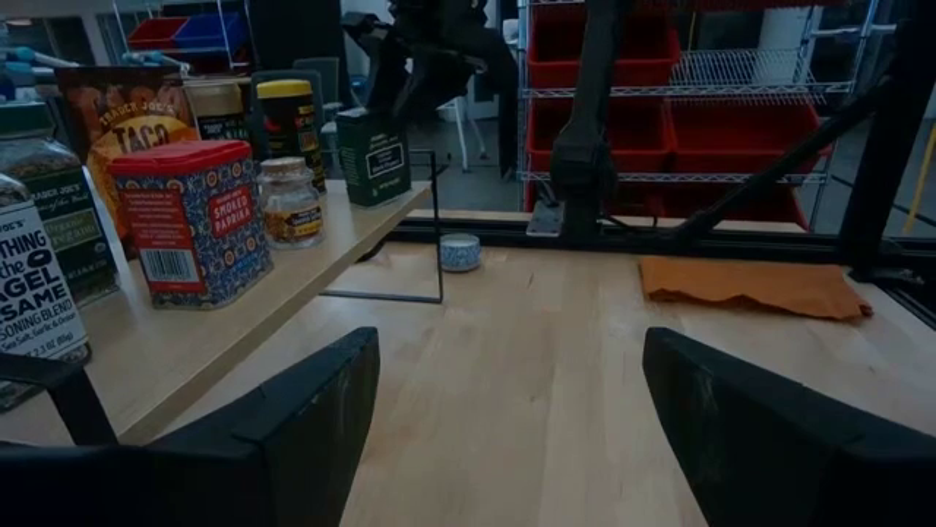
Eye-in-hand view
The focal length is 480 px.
With depth held fixed, what translation aligns the gripper with the red-lidded tin at [186, 182]?
15 centimeters left and 2 centimeters up

After a 10 centimeters push forward along its pointing axis, is the end effector still shy of the red-lidded tin at [186, 182]?
yep

